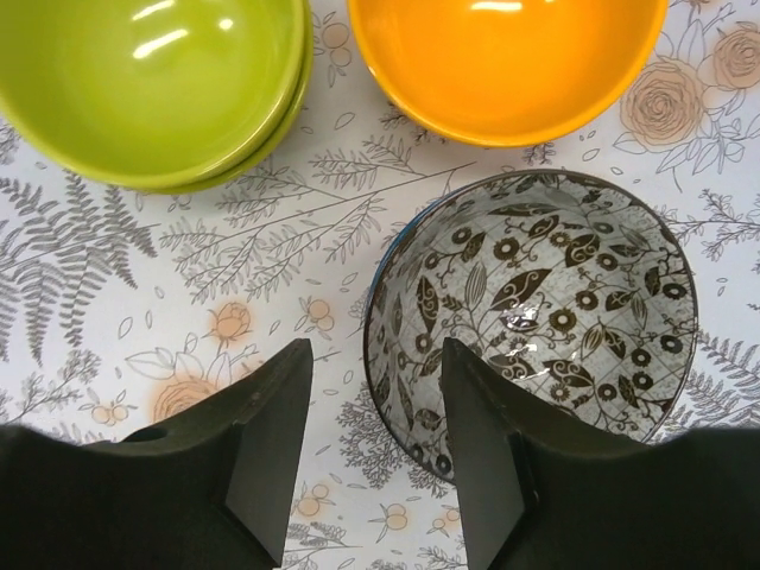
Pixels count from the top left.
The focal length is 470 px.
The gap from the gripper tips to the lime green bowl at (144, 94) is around 14.4 centimeters.
